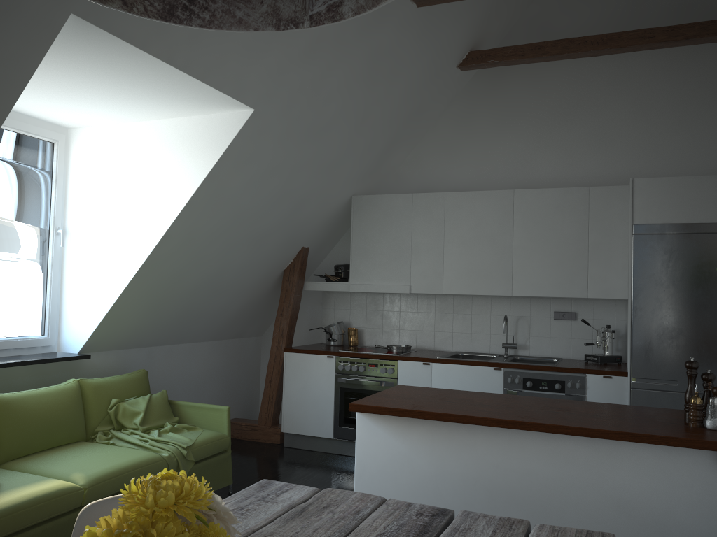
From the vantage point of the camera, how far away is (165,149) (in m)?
4.20

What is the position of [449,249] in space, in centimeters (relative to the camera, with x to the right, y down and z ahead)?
(80, -16, 546)

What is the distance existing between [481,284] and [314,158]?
5.86ft

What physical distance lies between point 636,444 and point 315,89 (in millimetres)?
2978

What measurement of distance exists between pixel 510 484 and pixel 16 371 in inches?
124

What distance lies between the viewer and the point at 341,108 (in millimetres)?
4666

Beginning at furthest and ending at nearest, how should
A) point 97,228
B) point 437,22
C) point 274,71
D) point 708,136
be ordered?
point 708,136, point 437,22, point 97,228, point 274,71

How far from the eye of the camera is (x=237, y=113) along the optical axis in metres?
3.99

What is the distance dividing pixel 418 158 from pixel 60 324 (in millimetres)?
3516

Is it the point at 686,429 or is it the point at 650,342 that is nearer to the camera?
the point at 686,429

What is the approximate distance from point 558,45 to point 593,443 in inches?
149

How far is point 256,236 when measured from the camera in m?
5.10

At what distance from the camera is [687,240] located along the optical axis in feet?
14.6

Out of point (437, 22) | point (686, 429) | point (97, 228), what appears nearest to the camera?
point (686, 429)

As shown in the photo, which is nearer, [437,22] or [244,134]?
[244,134]

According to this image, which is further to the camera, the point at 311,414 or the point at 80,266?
the point at 311,414

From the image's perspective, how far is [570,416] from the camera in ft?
9.07

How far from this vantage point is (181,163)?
4.15m

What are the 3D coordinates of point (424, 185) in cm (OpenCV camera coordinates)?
(65, -81, 607)

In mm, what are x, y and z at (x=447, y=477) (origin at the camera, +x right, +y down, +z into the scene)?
(400, 941, 2785)

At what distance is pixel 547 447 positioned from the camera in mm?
2628

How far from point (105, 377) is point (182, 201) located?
135 cm

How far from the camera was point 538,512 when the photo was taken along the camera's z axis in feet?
8.62
